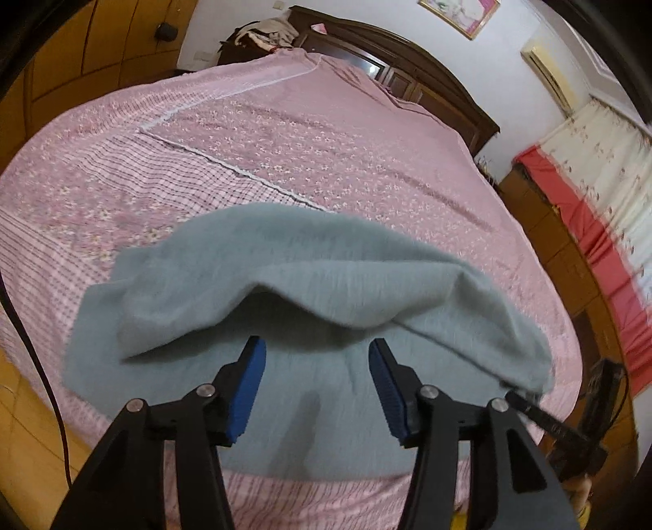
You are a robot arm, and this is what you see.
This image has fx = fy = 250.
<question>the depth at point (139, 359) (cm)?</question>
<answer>12.4 cm</answer>
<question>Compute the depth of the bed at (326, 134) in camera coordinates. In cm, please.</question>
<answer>40.0 cm</answer>
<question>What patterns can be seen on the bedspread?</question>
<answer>Small flowers and checks</answer>
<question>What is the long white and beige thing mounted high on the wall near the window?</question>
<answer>It looks like a wall-mounted air conditioner.</answer>
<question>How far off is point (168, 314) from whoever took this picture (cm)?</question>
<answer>13.2 cm</answer>
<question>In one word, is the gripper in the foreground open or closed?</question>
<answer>Open</answer>
